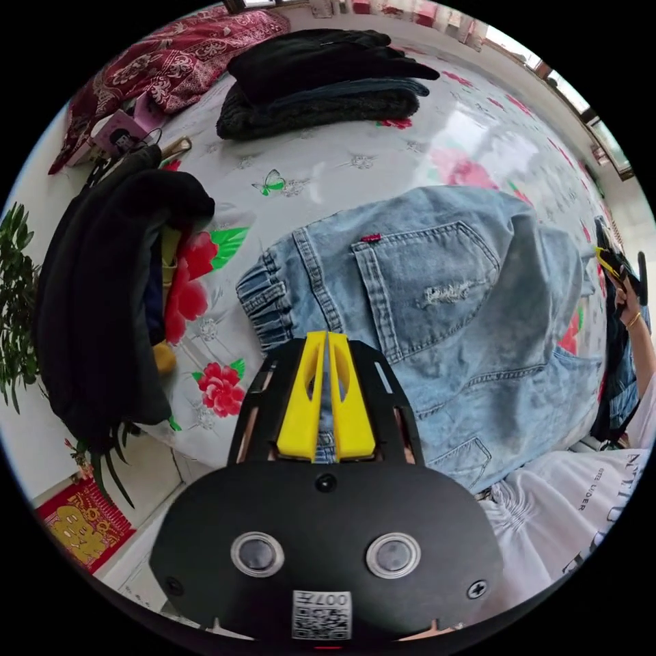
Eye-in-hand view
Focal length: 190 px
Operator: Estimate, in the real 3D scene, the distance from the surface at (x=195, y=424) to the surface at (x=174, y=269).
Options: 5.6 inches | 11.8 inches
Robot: 11.8 inches
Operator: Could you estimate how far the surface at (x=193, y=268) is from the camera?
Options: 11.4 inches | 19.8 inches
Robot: 11.4 inches
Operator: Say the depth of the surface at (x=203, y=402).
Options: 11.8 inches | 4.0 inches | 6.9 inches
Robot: 11.8 inches
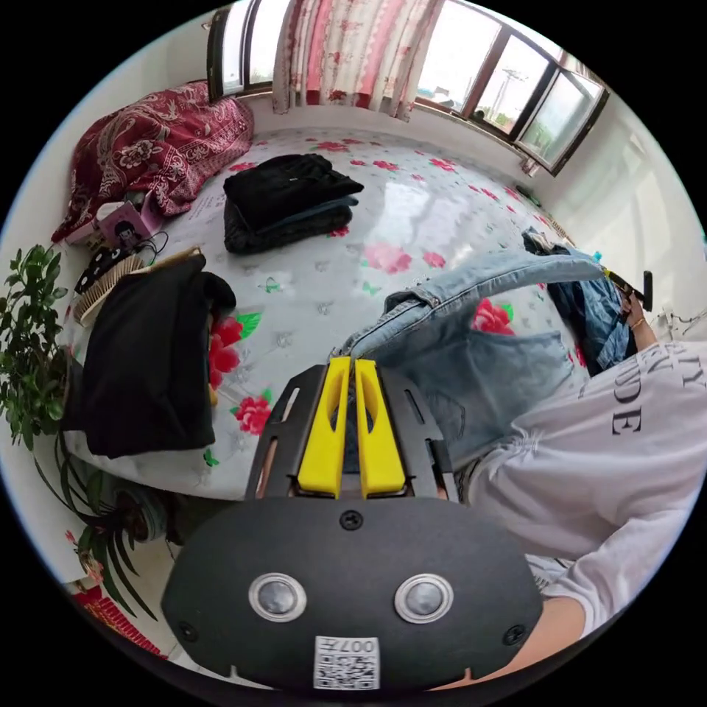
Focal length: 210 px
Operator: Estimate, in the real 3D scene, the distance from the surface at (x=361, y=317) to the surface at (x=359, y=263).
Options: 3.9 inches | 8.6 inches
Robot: 8.6 inches
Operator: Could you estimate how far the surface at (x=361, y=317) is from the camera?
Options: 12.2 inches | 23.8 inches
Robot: 23.8 inches
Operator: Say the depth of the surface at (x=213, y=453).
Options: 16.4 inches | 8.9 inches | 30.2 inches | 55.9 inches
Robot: 16.4 inches
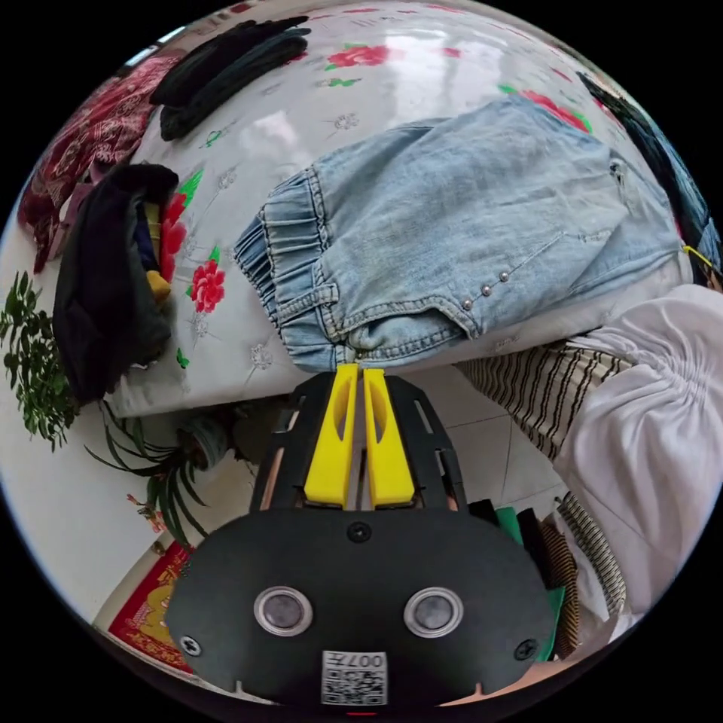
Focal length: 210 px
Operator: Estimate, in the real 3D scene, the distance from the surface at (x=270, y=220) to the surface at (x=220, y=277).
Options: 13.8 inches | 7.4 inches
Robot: 7.4 inches
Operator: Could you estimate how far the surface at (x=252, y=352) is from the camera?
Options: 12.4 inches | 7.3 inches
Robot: 12.4 inches
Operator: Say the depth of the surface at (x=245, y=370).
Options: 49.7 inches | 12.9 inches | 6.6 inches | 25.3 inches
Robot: 12.9 inches
